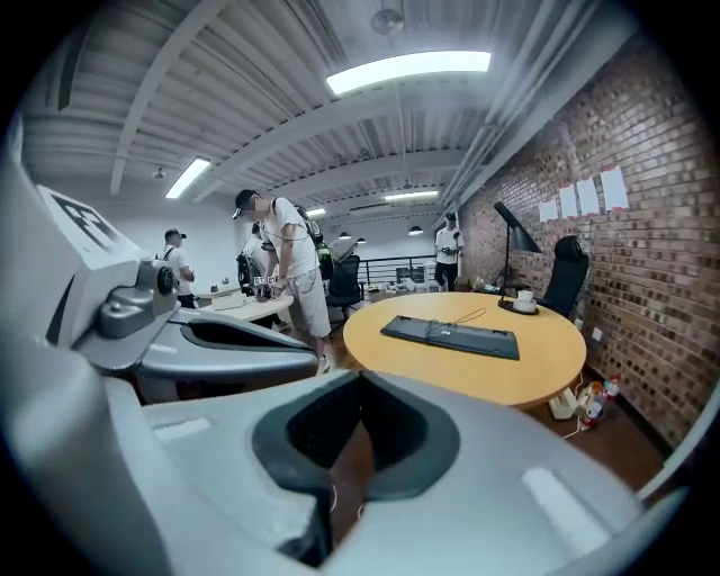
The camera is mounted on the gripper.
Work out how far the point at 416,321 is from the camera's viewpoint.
25 in
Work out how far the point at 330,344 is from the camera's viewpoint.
87 in
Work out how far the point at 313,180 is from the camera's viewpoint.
132 in
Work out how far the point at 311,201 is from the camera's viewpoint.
193 in
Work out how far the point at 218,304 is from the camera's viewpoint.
46 in
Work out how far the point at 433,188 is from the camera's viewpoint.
170 in
